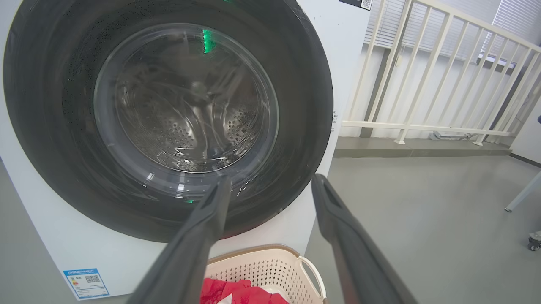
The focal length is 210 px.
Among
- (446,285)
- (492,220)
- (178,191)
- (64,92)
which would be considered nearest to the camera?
(64,92)

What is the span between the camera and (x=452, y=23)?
51.62 inches

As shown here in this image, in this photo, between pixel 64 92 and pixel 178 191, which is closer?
pixel 64 92

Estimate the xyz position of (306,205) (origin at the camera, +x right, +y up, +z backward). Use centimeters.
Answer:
(8.5, -13.7, -48.7)

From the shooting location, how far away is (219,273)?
1.512ft

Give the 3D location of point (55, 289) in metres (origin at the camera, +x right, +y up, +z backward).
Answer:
(-0.499, -0.331, -0.447)

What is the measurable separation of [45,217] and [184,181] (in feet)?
0.739

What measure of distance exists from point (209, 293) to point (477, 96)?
7.613 ft

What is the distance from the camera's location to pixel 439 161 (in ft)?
4.918

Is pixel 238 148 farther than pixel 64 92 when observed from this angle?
Yes

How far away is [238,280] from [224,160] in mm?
301

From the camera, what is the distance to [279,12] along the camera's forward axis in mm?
268

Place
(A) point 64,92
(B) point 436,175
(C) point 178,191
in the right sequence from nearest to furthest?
1. (A) point 64,92
2. (C) point 178,191
3. (B) point 436,175

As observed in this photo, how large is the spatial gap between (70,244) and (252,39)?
1.568ft

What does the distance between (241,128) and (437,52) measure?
1658 millimetres

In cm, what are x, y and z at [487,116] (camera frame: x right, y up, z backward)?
(197.9, 28.4, -180.0)

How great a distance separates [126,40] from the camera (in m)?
0.261

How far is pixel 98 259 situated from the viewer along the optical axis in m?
0.390

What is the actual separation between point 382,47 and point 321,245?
4.226 ft

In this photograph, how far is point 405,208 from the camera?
0.932m

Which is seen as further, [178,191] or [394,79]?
[394,79]

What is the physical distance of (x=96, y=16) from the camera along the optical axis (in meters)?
0.225

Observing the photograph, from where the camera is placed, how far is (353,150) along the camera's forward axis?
1406 millimetres
